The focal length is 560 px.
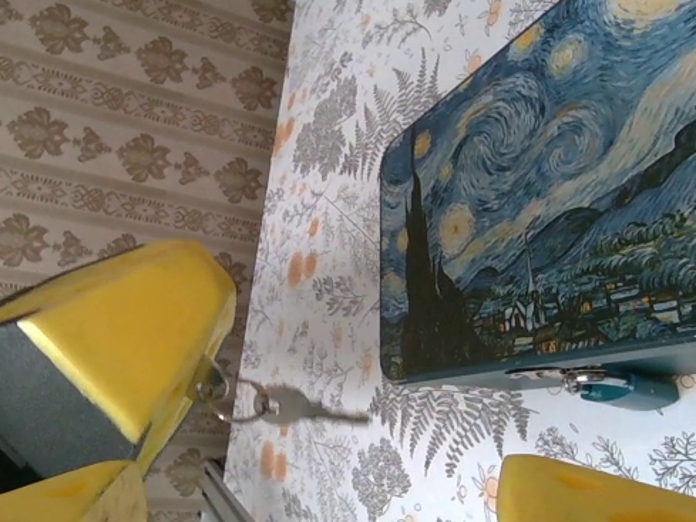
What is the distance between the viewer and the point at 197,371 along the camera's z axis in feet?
0.440

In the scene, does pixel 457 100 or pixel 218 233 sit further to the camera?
pixel 218 233

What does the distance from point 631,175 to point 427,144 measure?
113 mm

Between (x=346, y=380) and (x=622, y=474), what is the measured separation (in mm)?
249

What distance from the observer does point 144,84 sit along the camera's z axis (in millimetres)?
758

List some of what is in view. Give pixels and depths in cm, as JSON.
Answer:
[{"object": "starry-night box", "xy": [567, 172], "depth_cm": 18.8}, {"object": "worktop", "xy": [339, 101], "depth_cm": 56.7}, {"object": "key", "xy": [313, 413], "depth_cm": 49.7}]

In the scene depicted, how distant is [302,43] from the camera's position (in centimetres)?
71.3

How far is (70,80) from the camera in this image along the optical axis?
28.15 inches

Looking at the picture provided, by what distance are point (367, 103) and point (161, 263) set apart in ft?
1.375

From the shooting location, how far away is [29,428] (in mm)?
120

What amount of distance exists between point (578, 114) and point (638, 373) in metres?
0.098

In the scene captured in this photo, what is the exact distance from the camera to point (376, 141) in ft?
1.575

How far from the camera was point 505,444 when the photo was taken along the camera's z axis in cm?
29.1

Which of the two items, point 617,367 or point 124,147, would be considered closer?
point 617,367

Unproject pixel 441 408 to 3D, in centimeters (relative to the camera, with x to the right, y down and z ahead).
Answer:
(5.7, 9.0, 34.2)

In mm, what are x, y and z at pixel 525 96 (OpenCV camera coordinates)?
(66, -62, 212)

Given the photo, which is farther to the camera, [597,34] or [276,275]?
[276,275]

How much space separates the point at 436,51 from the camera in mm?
420
